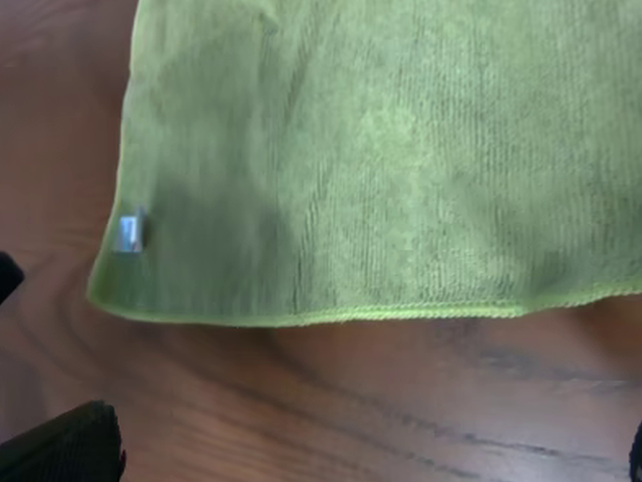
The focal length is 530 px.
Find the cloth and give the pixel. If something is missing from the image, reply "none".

(427, 129)

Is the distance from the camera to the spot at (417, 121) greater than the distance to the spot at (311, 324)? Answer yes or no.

No.

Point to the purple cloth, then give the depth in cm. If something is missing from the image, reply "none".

none

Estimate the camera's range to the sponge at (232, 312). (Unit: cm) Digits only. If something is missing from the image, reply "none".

none

